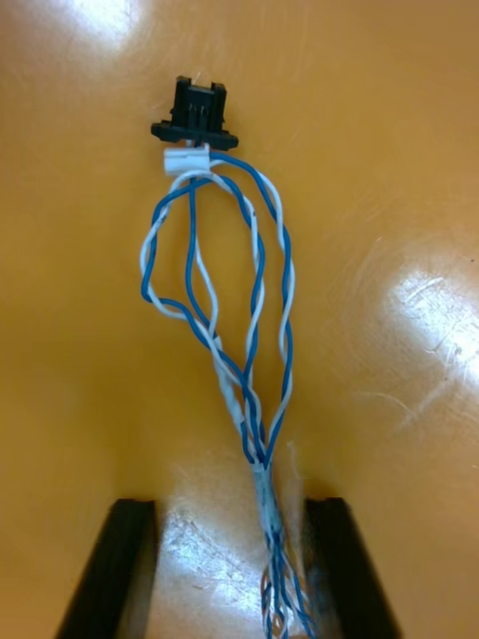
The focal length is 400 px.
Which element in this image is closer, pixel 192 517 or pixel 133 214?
pixel 133 214

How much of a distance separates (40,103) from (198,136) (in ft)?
0.106

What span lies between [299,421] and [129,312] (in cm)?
4.8

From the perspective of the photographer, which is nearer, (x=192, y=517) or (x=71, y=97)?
(x=71, y=97)

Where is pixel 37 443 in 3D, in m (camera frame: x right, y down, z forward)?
(-0.048, 0.031, 0.096)

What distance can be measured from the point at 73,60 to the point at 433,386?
0.103m

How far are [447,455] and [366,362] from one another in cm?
3.5

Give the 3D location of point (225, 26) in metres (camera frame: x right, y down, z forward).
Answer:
(-0.001, -0.054, 0.072)

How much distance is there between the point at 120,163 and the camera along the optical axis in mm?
79

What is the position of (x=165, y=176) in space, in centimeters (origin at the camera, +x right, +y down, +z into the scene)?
(-1.3, -2.9, 7.9)

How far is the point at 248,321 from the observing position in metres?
0.088

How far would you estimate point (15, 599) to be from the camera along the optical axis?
110mm

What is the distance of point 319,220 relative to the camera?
0.270ft

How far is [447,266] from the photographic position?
8.5 centimetres

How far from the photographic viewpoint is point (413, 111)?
0.251 ft

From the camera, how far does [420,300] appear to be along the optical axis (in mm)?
87

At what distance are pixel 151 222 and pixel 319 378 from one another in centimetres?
5.2

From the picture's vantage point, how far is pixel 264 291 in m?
0.086

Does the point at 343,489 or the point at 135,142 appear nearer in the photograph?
the point at 135,142

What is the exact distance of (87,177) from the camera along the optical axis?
0.079m

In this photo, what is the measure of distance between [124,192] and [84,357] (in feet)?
0.125
